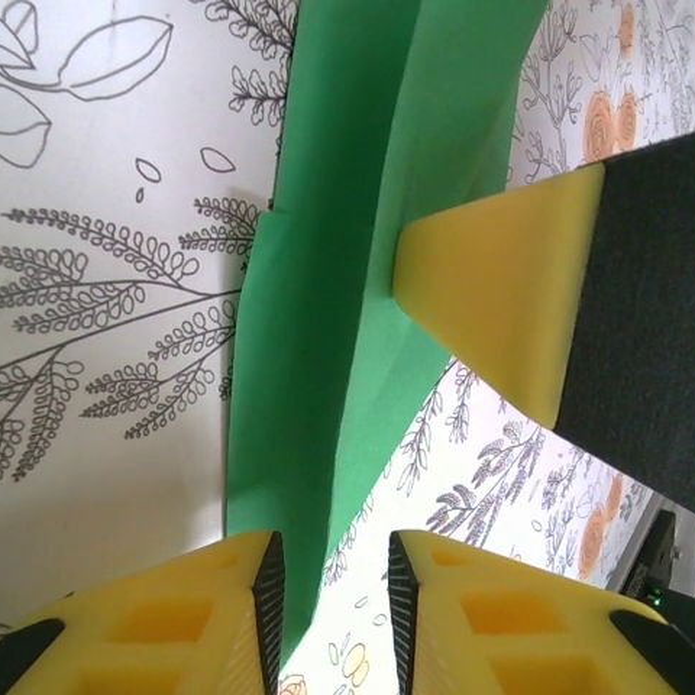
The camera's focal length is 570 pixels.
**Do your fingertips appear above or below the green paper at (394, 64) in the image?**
below

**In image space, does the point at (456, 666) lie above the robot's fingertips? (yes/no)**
no

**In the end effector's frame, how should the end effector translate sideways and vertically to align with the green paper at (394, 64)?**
1.1 centimeters to the right, then 7.4 centimeters up

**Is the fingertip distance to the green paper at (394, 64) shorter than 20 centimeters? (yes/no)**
yes

